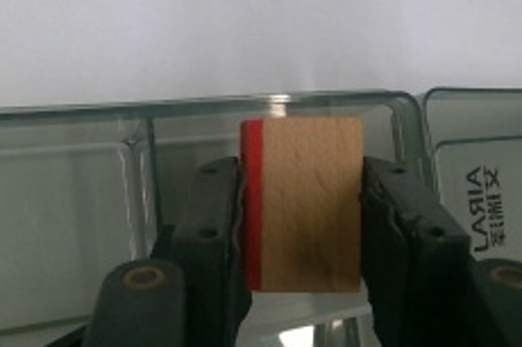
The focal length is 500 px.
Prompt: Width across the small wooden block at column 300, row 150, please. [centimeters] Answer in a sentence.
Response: For the small wooden block at column 300, row 150, the width is 2.0 cm.

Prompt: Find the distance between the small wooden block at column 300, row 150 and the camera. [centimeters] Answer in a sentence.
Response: In camera coordinates, the small wooden block at column 300, row 150 has a depth of 8.4 cm.

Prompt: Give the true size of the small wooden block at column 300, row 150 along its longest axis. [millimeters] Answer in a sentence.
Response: Lengthwise, the small wooden block at column 300, row 150 comes in at around 29 mm.

